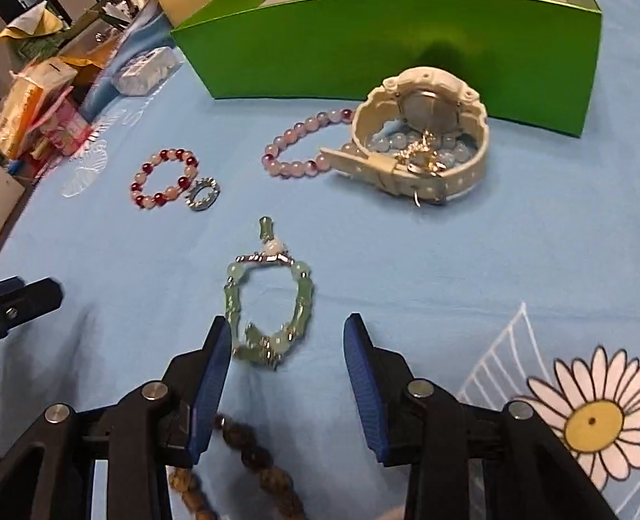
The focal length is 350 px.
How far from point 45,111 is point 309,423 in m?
0.439

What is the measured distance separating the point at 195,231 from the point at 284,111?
0.102 meters

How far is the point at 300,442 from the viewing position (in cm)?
11.6

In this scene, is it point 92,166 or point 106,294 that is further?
point 92,166

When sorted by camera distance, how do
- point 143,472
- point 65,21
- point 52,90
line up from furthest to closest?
point 65,21, point 52,90, point 143,472

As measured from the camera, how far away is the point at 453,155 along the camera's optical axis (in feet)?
0.494

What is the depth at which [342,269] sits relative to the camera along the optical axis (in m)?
0.147

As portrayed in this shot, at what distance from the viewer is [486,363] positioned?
0.110 m

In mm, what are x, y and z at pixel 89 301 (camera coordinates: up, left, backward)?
(-29, 148, -187)

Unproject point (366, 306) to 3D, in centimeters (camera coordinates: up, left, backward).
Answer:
(-1.9, -1.9, -13.5)

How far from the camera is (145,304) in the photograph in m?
0.170

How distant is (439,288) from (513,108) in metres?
0.106

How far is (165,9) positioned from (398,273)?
1.519 ft

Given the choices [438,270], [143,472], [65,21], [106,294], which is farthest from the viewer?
[65,21]

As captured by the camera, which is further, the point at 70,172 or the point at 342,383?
the point at 70,172

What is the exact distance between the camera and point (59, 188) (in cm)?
29.0

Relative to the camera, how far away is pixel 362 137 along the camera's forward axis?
15.9 cm

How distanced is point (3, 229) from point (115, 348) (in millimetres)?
364

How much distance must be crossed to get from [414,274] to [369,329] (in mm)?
29

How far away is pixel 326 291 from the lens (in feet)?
0.473

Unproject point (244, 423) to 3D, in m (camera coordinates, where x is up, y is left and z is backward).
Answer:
(-0.066, 0.029, -0.125)

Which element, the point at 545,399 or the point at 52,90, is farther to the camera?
the point at 52,90

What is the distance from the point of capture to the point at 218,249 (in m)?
0.173
